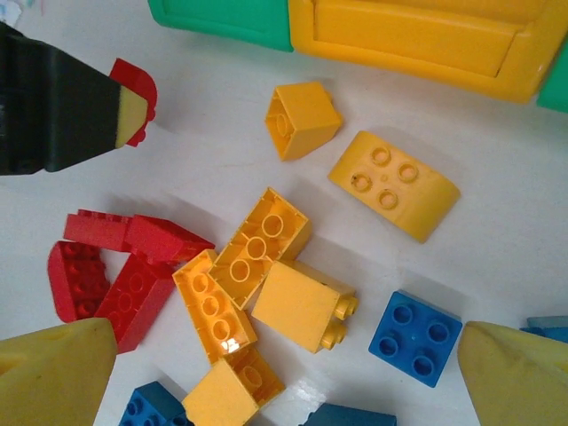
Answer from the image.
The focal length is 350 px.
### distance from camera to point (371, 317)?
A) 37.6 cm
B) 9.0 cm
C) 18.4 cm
C) 18.4 cm

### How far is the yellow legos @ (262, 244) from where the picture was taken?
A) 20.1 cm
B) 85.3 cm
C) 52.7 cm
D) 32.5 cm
A) 20.1 cm

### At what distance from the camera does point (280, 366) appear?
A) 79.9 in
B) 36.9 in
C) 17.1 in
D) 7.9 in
D) 7.9 in

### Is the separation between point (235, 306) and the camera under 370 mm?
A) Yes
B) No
A) Yes

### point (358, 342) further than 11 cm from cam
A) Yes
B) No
A) Yes

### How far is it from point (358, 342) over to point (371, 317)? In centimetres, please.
1.5 cm

